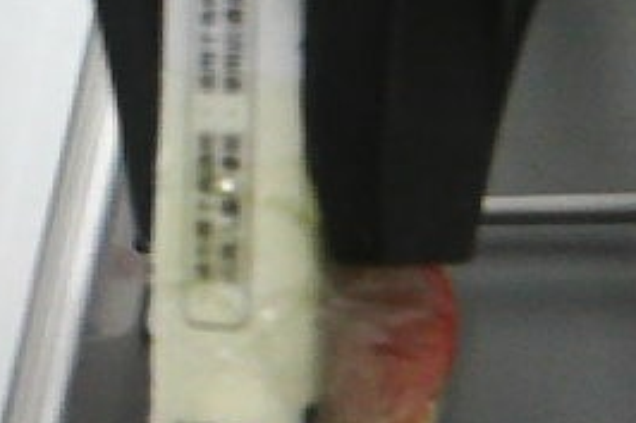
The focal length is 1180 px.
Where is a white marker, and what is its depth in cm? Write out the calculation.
Position in the image: (235, 223)
Edges: (154, 259), (317, 261)
Span in the image = sqrt((317 - 154)^2 + (261 - 259)^2) = 163 px
Real span: about 1.5 cm
Depth = focal length * real span / span in the image = 1180 * 1.5 / 163 = 10.9 cm
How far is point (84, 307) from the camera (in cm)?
36.9
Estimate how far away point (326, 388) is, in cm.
11.0
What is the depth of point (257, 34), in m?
0.10
